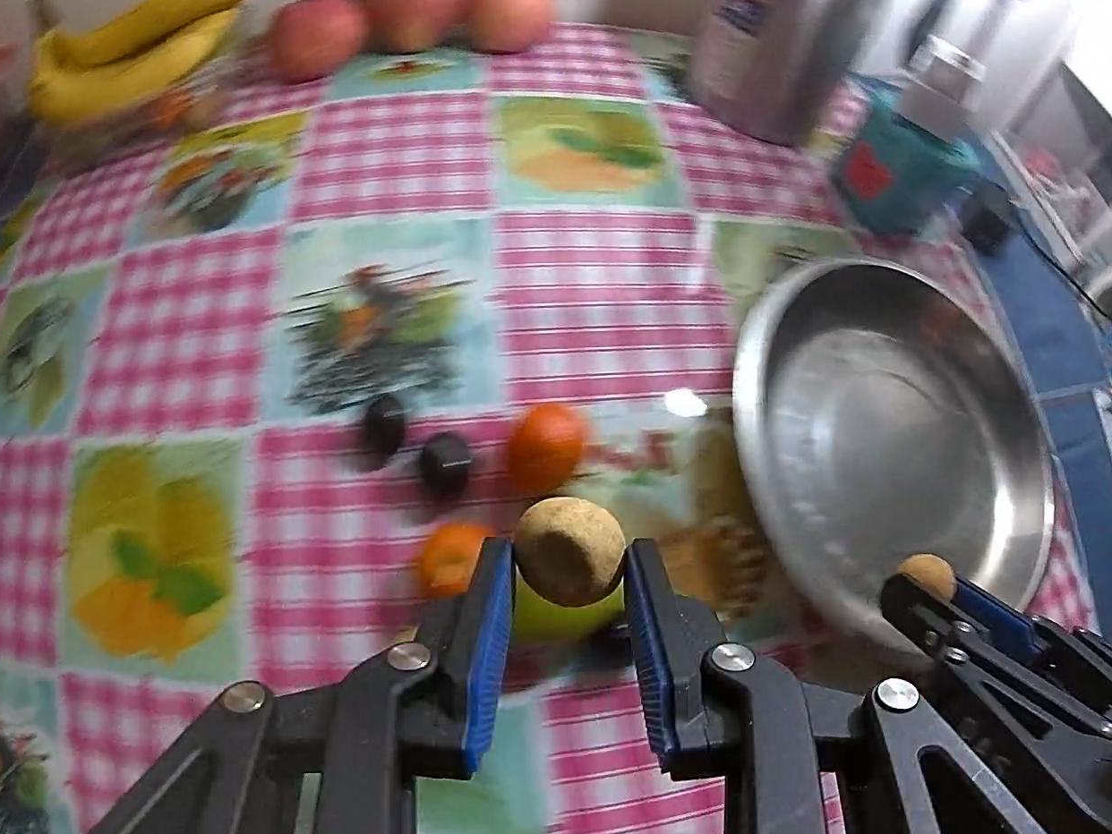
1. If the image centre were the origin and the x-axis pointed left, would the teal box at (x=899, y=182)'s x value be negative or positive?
Negative.
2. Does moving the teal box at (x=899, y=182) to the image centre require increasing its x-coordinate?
No.
